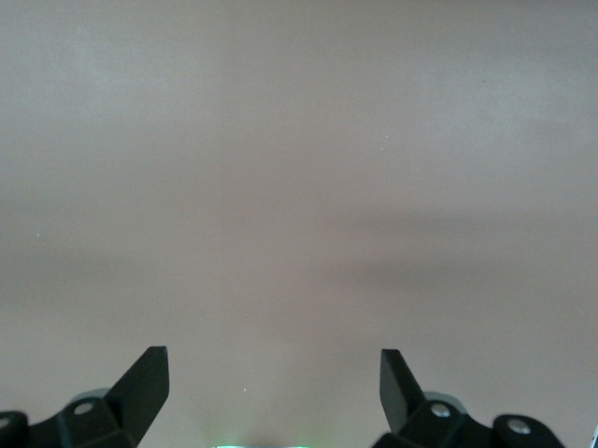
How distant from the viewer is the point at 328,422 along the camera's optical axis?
2.163ft

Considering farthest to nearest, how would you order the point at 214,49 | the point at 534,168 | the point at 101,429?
the point at 534,168, the point at 214,49, the point at 101,429

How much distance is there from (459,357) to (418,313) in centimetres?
12.0

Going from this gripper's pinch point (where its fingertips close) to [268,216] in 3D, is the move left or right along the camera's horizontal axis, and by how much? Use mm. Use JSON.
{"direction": "left", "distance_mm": 40}

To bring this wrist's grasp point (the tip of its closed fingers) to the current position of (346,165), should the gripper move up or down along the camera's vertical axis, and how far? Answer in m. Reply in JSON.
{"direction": "up", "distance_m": 0.150}

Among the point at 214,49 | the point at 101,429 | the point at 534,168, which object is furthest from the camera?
the point at 534,168

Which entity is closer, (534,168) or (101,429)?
(101,429)

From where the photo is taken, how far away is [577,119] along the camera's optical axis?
0.547 metres

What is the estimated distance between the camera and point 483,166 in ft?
1.835

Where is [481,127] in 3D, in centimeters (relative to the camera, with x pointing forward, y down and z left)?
(54.5, -14.9, -27.3)

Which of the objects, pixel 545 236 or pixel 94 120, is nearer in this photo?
pixel 94 120

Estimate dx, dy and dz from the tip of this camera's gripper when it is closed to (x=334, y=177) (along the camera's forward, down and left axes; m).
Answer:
(0.389, -0.132, -0.061)

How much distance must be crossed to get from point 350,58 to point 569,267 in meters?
0.500

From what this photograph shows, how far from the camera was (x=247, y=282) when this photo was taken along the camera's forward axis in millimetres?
586

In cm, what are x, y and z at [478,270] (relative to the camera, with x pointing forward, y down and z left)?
(59.9, 7.5, -29.6)

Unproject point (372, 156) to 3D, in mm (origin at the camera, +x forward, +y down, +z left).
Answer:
(548, -105, -107)

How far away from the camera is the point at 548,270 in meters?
0.604

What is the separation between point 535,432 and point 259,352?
1.855 ft

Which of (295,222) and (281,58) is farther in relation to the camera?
(295,222)

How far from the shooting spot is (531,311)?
2.039 feet

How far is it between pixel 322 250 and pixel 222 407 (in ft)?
1.115

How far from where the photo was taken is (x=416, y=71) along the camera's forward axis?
52.1cm

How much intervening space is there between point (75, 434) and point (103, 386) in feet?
2.068

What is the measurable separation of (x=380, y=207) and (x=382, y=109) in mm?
147

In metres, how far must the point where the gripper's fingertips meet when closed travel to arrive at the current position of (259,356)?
0.488

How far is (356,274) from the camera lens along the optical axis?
0.591 m

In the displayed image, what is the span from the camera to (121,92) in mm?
508
